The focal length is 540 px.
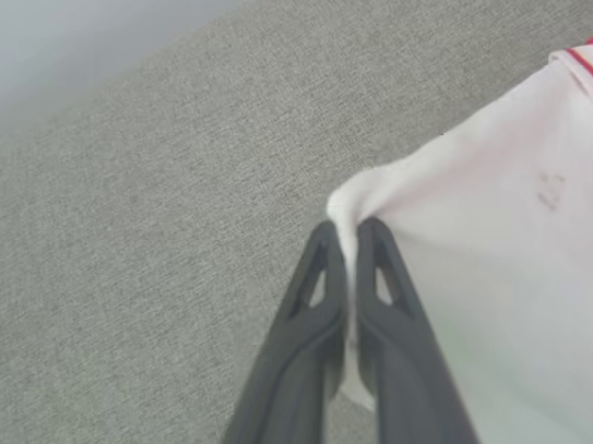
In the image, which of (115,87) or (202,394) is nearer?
(202,394)

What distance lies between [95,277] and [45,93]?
0.297 m

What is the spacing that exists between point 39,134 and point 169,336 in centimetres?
15.6

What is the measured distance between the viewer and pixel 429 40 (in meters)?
0.246

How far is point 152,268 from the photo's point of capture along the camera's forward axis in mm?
251

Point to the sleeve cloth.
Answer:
(548, 302)

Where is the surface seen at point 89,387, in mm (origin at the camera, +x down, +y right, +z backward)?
(69, -86, -240)

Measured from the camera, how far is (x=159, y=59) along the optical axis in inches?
12.28

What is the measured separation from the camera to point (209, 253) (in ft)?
0.799

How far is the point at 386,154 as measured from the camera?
23.1 centimetres

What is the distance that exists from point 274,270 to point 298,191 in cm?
3.6

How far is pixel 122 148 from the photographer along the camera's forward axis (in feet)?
0.947

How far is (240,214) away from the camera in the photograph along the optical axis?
24.5cm

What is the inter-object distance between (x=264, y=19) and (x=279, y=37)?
0.064ft

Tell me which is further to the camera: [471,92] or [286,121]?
[286,121]

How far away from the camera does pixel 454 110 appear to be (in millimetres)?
227

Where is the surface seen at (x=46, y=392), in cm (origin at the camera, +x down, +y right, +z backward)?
(7.3, -10.6, -24.7)

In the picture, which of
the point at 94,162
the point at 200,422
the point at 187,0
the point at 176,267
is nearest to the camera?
the point at 200,422
